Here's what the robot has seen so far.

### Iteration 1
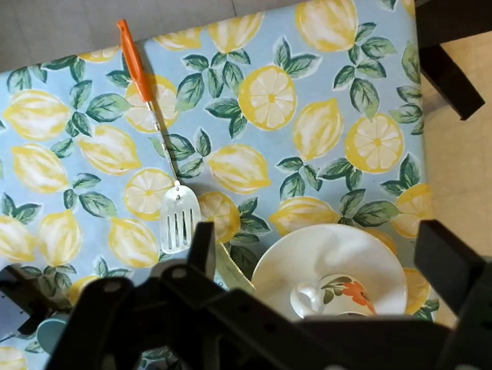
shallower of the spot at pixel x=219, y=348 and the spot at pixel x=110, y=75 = The spot at pixel x=219, y=348.
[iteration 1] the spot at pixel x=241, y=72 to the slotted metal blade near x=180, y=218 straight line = 209 millimetres.

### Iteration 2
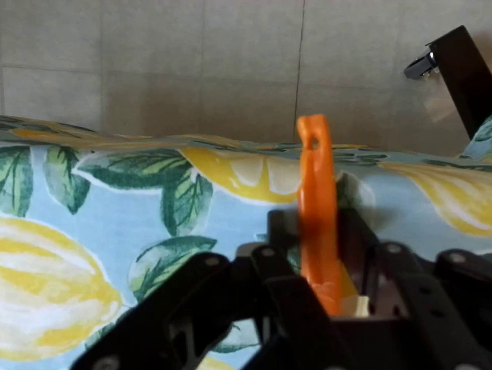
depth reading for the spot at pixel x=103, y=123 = 891 millimetres.
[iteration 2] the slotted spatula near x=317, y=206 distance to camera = 167 millimetres.

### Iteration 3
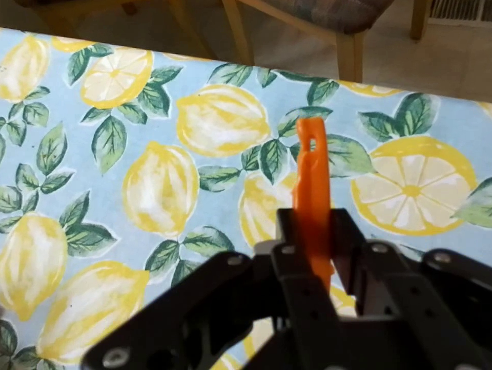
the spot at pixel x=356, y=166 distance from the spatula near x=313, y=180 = 120 millimetres.
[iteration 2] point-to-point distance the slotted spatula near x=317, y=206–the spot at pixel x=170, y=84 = 792 millimetres.

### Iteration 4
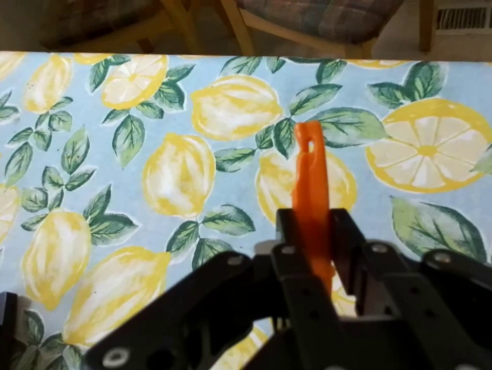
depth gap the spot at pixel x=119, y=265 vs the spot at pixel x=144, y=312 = 196 millimetres.

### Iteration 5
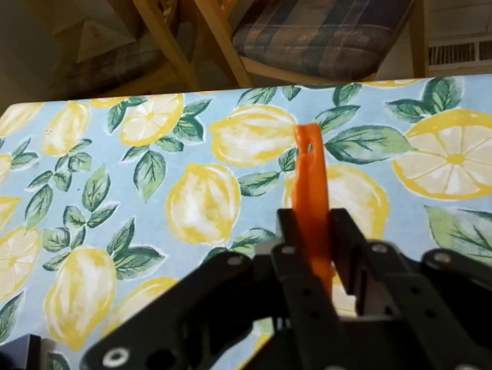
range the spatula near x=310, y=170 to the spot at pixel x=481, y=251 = 127 millimetres.
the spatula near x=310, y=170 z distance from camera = 169 millimetres.
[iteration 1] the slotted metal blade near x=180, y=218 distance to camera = 514 millimetres.
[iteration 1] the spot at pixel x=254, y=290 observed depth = 518 millimetres.
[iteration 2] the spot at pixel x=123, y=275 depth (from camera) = 172 millimetres.
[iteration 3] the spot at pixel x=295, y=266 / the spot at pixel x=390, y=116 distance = 205 millimetres.
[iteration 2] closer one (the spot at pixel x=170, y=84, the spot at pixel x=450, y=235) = The spot at pixel x=450, y=235.
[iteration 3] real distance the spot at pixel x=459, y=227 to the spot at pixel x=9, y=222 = 358 millimetres.
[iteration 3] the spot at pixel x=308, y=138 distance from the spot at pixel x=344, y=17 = 654 millimetres.
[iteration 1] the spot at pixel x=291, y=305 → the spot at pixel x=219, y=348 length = 454 millimetres.
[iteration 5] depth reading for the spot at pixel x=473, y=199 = 235 millimetres.
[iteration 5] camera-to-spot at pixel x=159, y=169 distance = 353 millimetres.
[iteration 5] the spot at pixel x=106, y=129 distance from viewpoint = 418 millimetres.
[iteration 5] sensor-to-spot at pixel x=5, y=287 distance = 344 millimetres.
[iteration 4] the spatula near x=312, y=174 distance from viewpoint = 167 millimetres.
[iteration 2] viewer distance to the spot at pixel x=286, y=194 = 172 millimetres.
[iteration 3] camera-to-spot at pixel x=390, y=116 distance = 282 millimetres.
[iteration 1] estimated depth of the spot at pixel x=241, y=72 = 481 millimetres.
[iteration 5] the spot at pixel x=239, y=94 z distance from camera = 369 millimetres.
